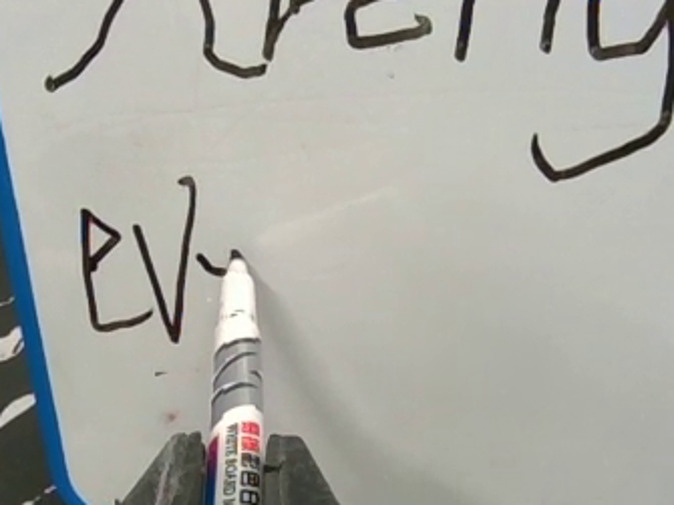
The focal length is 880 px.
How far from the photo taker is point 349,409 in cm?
22.2

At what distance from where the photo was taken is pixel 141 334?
0.229 meters

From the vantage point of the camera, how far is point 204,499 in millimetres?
113

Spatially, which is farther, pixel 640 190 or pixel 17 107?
pixel 17 107

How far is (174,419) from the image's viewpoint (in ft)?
0.782

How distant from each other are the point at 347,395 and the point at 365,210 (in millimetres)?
51

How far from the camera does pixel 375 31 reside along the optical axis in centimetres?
18.2

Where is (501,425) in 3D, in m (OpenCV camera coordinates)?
(0.040, 0.042, 0.212)

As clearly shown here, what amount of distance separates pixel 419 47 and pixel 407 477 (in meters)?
0.110

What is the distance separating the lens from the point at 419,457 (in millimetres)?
223

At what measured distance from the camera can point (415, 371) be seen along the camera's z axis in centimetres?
21.2

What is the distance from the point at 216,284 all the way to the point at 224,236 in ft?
0.044

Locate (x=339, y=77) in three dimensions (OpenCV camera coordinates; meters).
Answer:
(0.000, -0.036, 0.188)

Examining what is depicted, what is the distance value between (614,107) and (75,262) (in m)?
0.134

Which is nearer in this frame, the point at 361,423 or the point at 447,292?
the point at 447,292

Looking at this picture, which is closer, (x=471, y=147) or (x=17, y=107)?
(x=471, y=147)

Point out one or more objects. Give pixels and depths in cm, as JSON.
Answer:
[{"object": "pen", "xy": [232, 389], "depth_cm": 16.0}]

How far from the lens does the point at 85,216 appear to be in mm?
217
